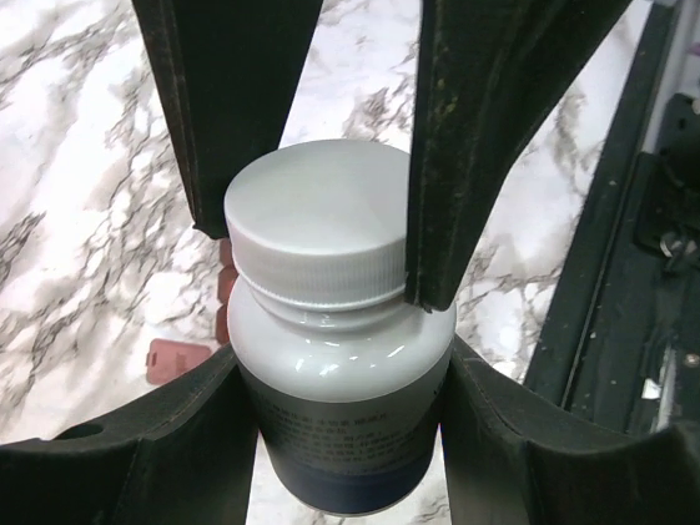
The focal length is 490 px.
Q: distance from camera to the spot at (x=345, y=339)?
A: 89 millimetres.
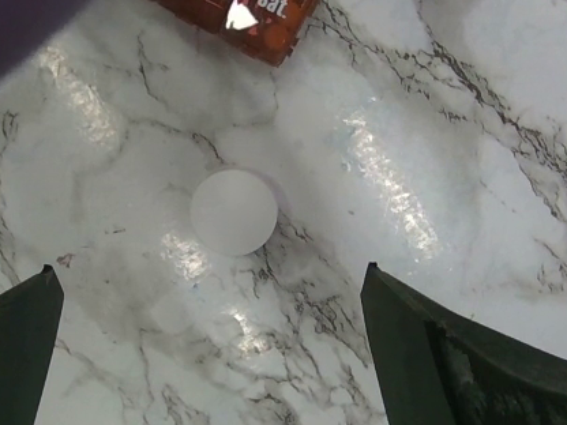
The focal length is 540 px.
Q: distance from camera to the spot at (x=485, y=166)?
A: 241 millimetres.
